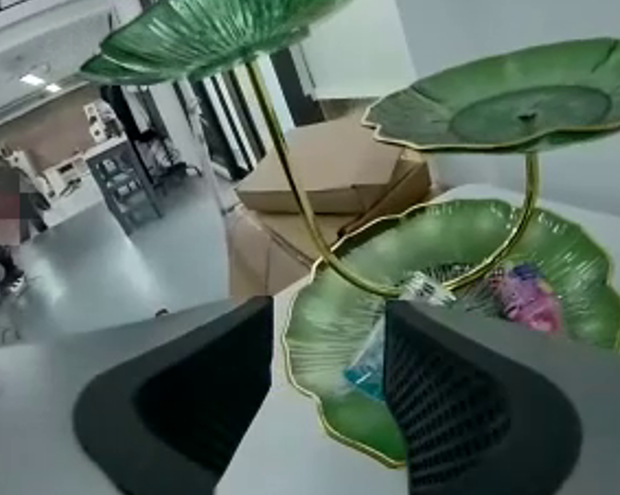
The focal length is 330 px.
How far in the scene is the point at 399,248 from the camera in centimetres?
30.7

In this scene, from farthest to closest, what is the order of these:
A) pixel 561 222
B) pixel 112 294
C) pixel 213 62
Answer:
1. pixel 112 294
2. pixel 561 222
3. pixel 213 62

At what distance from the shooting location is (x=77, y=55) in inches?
148.58

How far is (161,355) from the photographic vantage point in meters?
0.077

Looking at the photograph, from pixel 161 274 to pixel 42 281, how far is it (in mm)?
1450

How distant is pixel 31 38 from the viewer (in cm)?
309.2

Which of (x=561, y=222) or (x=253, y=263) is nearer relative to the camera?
(x=561, y=222)

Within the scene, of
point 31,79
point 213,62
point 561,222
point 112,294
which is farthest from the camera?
point 31,79

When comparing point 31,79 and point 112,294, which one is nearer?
point 112,294

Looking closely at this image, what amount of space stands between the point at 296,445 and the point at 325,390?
60 mm

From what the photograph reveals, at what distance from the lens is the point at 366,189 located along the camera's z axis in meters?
0.405

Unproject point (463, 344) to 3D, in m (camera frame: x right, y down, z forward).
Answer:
(0.037, 0.026, 0.081)

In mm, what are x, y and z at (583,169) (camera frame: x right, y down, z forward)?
(330, -72, 321)

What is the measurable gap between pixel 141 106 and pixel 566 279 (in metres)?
4.067

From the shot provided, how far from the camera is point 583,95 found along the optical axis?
138 mm

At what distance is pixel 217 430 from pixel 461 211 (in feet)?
0.909

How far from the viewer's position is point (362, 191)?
408 millimetres

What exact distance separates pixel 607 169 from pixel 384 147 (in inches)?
11.35

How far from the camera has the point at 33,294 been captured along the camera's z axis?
2460mm

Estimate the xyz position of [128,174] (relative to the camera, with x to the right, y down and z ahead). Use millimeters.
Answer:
(-1708, -600, 2861)

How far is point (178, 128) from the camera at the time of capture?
3507mm

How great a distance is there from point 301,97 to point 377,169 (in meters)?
1.079

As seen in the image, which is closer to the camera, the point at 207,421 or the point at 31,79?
the point at 207,421
